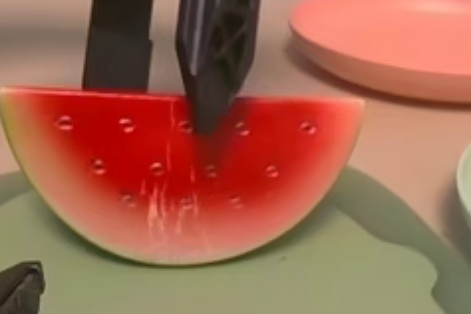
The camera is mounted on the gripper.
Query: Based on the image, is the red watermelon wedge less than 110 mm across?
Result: Yes
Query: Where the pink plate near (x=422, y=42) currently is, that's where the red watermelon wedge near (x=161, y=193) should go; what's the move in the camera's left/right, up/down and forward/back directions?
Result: Right by 145 mm; up by 102 mm; forward by 195 mm
